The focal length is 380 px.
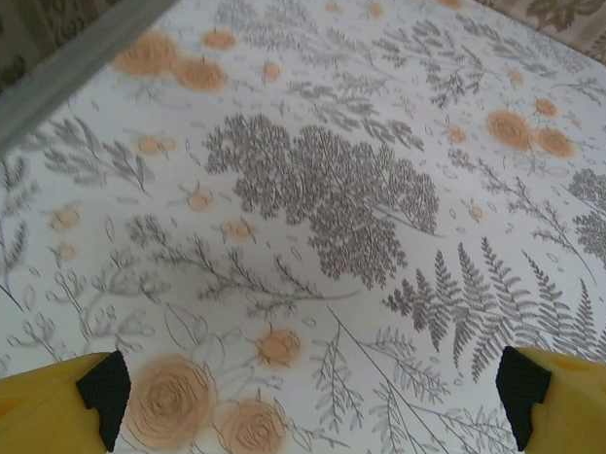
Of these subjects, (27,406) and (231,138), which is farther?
(231,138)

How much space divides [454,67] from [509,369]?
30.1cm

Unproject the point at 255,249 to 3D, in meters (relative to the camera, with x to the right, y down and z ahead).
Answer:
(-0.027, 0.013, 0.213)

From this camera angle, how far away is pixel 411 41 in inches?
12.85

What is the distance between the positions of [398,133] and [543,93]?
0.538ft

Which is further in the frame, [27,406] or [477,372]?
[477,372]

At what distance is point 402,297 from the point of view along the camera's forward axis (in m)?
0.22

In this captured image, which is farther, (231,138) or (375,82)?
(375,82)

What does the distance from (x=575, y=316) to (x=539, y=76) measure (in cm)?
22.7

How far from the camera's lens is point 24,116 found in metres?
0.22

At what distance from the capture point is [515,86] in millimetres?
330

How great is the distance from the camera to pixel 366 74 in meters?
0.29

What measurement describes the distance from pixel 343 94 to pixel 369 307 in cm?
15.9

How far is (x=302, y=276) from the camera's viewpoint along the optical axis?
0.694 ft

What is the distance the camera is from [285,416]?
0.18 m

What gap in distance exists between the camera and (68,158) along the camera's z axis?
21.3 centimetres

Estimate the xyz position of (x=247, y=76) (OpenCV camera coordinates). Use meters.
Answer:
(-0.039, -0.107, 0.269)

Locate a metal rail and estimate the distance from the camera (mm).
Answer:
(79, 45), 281 mm
